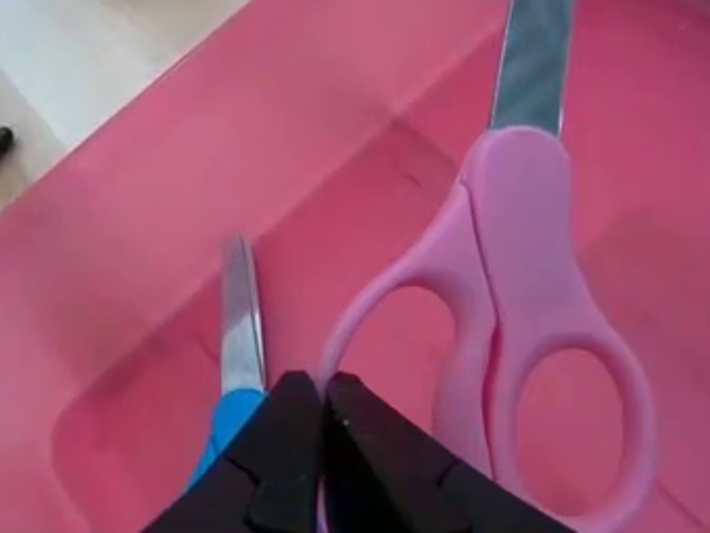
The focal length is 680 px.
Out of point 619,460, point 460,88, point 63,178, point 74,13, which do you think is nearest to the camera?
point 63,178

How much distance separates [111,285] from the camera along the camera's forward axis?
180 millimetres

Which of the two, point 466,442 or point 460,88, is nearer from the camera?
point 466,442

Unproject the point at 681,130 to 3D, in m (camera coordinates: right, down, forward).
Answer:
(0.089, -0.037, 0.203)

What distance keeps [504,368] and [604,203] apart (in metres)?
0.10

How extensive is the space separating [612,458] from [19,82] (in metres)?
0.24

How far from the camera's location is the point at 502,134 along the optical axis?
0.378 feet

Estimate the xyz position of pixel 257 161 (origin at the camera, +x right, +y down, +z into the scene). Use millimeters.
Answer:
(-28, -30, 193)

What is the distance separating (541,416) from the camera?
0.18 meters

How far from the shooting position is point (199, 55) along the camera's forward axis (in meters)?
0.16

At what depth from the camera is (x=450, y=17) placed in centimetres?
21.4

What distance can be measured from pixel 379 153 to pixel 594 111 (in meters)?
0.06

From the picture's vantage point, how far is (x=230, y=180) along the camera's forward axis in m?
0.19

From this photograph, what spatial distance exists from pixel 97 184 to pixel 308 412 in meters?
0.10

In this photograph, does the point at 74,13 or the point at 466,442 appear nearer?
the point at 466,442

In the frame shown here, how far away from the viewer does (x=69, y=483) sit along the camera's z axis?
184 millimetres

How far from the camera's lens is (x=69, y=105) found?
0.807ft

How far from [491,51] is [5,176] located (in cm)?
17.6

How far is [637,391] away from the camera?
0.13 metres

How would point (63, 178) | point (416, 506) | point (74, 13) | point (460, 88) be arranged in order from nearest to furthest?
1. point (416, 506)
2. point (63, 178)
3. point (460, 88)
4. point (74, 13)

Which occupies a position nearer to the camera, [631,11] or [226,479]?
[226,479]

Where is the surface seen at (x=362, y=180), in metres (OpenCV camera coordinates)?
(0.001, -0.026, 0.211)

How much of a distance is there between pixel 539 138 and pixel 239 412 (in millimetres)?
103
